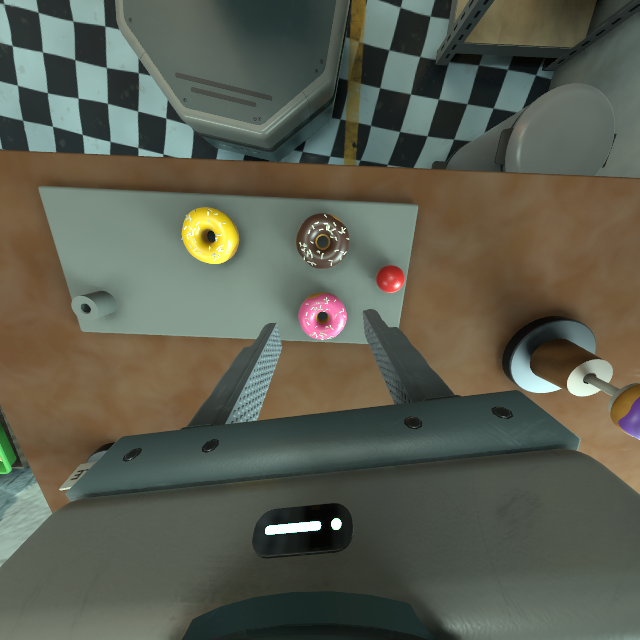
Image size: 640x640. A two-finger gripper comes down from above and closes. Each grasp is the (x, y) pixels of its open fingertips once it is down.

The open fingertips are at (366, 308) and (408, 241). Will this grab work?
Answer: Yes

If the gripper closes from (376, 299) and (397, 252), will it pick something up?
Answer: Yes

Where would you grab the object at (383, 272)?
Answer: [[373, 297], [401, 255]]

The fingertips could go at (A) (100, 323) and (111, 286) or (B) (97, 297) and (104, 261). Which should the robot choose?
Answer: A

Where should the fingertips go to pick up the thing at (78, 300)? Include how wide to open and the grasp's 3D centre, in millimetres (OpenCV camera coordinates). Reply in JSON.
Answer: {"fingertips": [[87, 281], [113, 324]], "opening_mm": 47, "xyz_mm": [-219, -17, 242]}

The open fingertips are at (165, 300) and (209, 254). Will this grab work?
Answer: No

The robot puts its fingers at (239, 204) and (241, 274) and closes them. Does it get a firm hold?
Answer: No

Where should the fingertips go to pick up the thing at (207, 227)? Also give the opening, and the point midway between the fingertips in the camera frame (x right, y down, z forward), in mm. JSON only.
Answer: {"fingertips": [[209, 194], [220, 273]], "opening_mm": 68, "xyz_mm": [-95, -77, 220]}

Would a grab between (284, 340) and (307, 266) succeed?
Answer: No

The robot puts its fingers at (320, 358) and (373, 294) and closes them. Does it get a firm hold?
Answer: No

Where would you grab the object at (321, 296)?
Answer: [[289, 314], [355, 313]]

